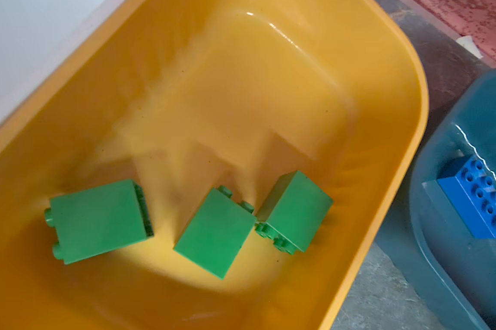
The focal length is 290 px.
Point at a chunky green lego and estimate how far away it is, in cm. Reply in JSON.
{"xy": [99, 219], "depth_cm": 14.8}
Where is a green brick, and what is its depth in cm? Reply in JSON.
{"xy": [217, 232], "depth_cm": 16.4}
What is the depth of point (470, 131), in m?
0.27
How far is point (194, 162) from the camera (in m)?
0.20
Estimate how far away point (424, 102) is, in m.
0.18
